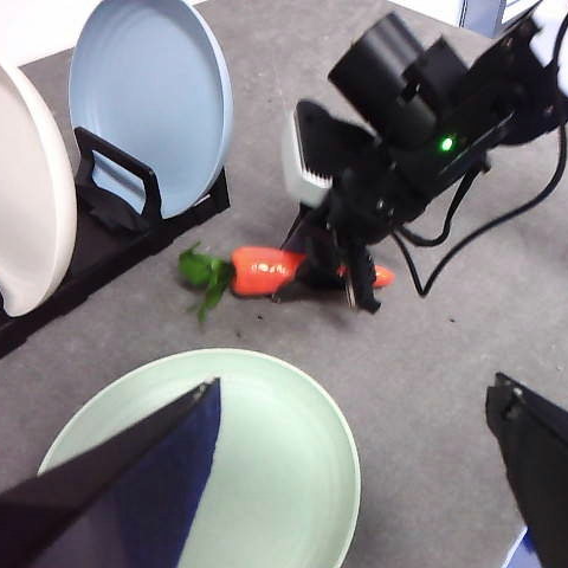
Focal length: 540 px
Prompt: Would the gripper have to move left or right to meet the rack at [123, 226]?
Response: I'd say left.

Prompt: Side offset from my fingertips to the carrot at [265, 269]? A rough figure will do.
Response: Maybe 77 millimeters to the left.

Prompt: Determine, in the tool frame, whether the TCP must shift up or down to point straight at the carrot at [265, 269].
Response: For pointing at the carrot at [265, 269], the required vertical shift in the end effector's frame is down.

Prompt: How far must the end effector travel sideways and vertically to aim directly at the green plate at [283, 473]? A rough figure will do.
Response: It needs 50 millimeters to the left and 178 millimeters down.

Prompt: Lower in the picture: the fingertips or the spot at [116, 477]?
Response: In the picture, the spot at [116, 477] appears lower than the fingertips.

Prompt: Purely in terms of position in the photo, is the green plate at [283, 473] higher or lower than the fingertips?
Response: The green plate at [283, 473] is lower in the photo.

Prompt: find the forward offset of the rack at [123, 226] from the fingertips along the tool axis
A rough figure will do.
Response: 368 millimeters.

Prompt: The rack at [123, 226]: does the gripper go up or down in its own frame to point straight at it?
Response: In the gripper's frame, pointing straight at the rack at [123, 226] requires the gripper to move down.

